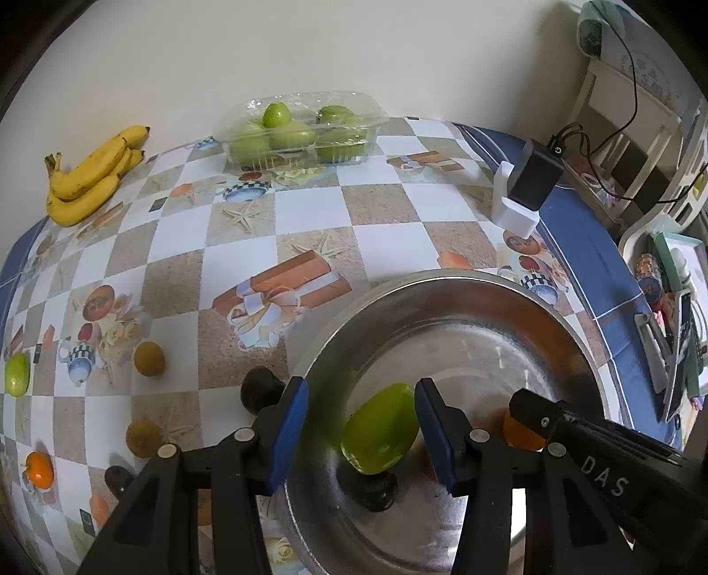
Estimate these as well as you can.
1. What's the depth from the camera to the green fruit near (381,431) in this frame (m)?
0.125 meters
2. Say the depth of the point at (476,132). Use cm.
36.7 centimeters
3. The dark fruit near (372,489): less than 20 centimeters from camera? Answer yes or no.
Yes
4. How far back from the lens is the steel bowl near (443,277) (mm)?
173 millimeters
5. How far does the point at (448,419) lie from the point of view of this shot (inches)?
3.4 inches
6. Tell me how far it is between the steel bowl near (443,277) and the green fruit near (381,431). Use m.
0.105 meters
